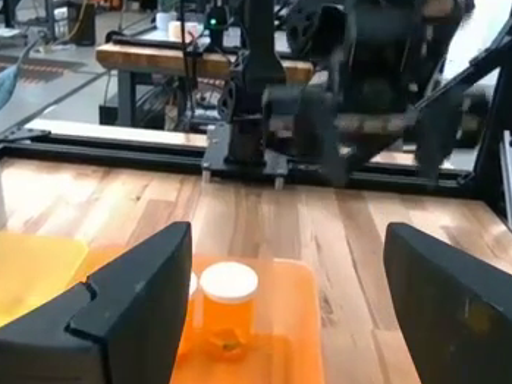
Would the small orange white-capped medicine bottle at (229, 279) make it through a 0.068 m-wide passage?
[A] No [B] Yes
[B] Yes
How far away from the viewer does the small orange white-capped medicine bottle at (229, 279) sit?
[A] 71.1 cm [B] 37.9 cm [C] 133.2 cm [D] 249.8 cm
[B] 37.9 cm
